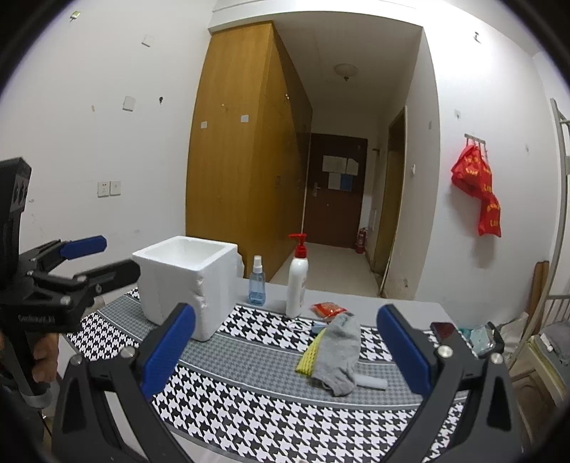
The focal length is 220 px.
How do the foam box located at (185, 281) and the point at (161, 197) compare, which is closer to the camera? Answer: the foam box located at (185, 281)
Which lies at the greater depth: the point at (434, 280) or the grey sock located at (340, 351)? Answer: the point at (434, 280)
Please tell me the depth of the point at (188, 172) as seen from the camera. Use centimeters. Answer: around 161.1 centimeters
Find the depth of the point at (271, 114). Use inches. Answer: around 64.4 inches
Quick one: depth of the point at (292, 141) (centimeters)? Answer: around 250.8 centimeters
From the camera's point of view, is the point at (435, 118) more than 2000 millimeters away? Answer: nope
